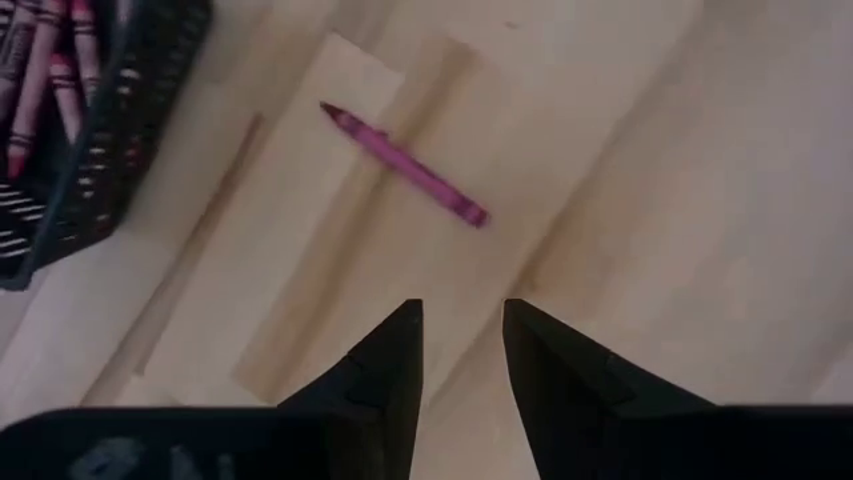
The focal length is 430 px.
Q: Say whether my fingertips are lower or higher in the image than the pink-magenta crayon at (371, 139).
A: Lower.
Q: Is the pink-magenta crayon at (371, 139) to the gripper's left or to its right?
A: Left.
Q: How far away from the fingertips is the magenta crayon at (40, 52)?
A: 245 mm.
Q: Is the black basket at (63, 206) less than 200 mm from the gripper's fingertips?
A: Yep.
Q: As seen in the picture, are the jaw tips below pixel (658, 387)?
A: Nope.
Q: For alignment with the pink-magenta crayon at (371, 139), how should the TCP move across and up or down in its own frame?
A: Left by 37 mm, then up by 33 mm.
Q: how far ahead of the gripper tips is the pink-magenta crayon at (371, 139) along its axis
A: 106 mm.
